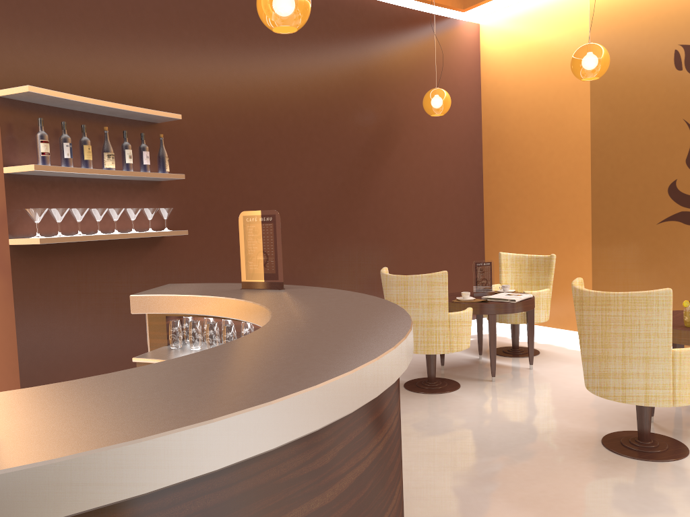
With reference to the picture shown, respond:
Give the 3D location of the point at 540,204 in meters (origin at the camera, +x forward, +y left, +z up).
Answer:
(6.88, -2.25, 0.62)

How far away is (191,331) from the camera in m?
2.99

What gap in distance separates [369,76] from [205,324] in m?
4.19

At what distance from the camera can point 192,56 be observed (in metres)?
4.89

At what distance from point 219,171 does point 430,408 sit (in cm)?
262

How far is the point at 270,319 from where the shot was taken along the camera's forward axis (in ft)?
7.16

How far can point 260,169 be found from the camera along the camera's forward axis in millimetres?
5495

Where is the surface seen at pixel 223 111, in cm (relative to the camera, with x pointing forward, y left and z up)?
(516, 105, 127)

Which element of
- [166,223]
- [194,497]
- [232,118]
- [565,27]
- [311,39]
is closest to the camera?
[194,497]

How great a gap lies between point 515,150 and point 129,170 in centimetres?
465

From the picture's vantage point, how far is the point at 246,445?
1.15 metres

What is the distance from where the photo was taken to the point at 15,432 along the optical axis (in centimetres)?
107

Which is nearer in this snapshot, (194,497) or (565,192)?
(194,497)

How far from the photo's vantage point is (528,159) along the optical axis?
698cm

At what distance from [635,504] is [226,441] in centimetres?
260

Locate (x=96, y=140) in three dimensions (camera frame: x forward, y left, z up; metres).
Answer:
(4.13, 1.72, 0.82)

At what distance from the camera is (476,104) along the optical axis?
747cm

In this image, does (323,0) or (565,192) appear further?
(565,192)

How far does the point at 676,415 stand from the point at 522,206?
3.42m

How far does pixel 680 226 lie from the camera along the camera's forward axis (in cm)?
560

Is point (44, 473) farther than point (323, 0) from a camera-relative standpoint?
No

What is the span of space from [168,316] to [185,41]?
2.69 meters

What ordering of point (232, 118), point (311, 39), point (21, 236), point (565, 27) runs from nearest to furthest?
point (21, 236) → point (232, 118) → point (311, 39) → point (565, 27)
